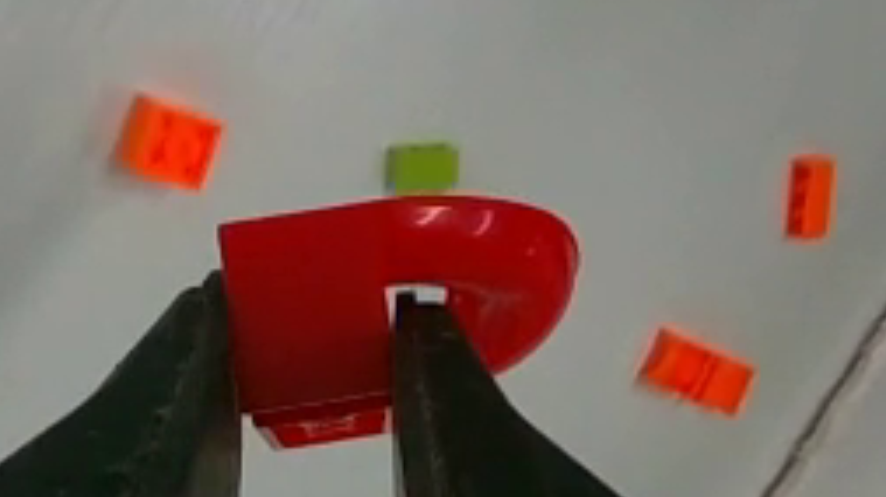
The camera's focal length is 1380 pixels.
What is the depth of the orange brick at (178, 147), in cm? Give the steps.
Physical span: about 2.0 cm
Endpoints: (122, 129), (212, 159)
Span in pixels = sqrt((212 - 122)^2 + (159 - 129)^2) = 95 px
Distance from the camera = focal length * physical span / span in pixels = 1380 * 2.0 / 95 = 29.1 cm
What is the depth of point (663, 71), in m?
0.37
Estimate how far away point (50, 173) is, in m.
0.29
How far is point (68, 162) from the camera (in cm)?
29.6
